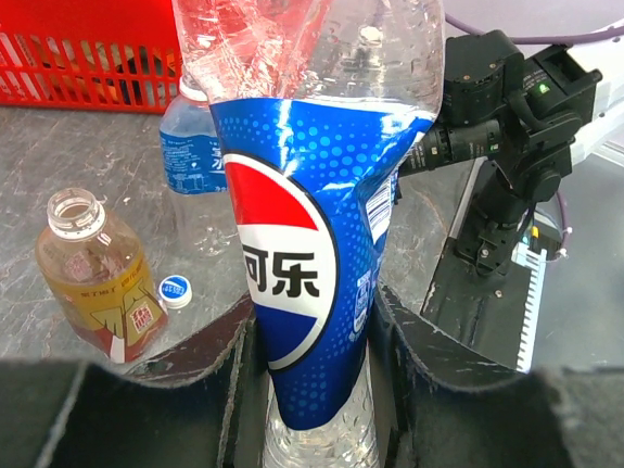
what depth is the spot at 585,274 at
538mm
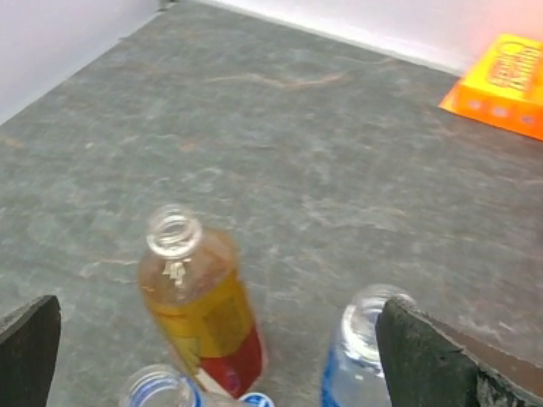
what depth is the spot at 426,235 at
525mm
